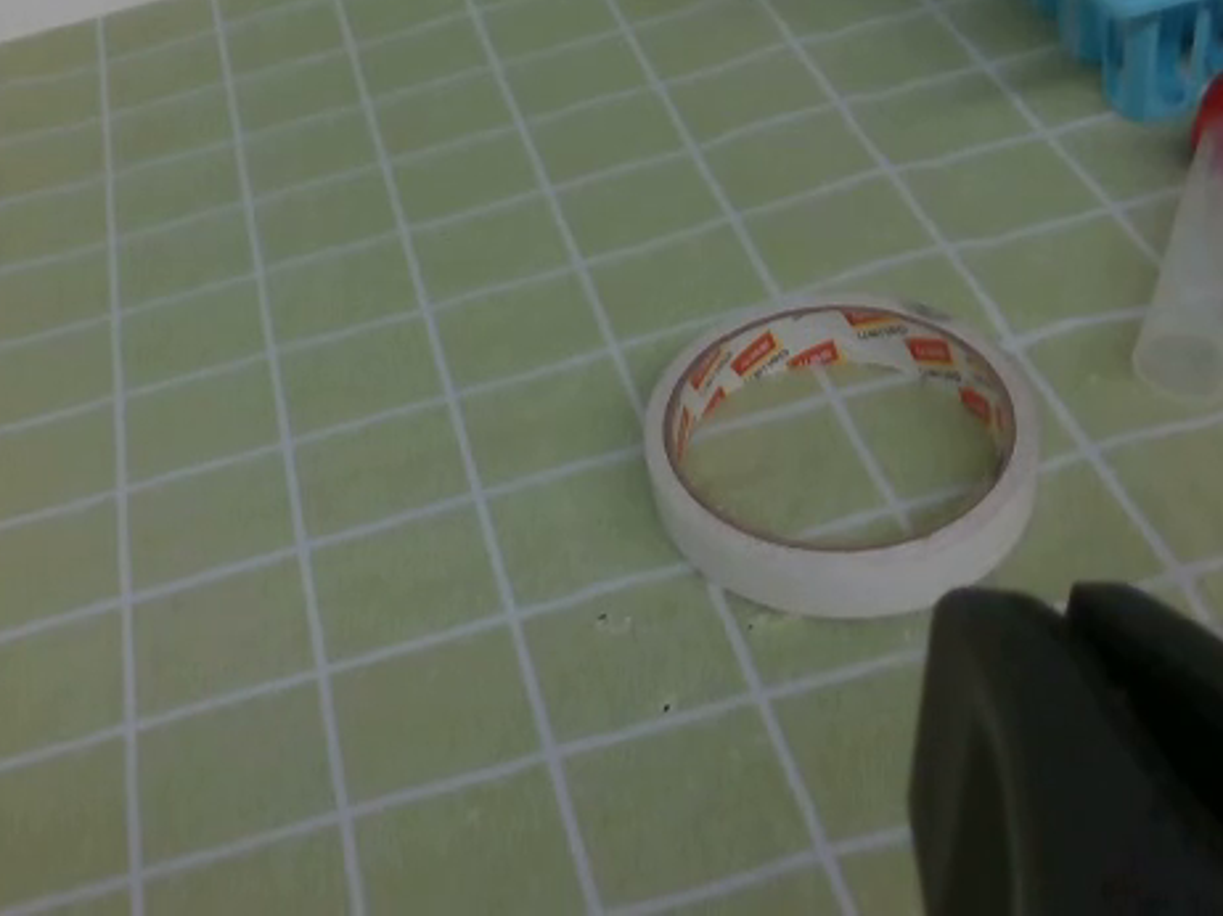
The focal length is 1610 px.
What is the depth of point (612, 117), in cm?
56.9
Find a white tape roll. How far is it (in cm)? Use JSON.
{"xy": [914, 340], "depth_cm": 43.4}
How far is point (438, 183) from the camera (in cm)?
55.9
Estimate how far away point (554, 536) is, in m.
0.422
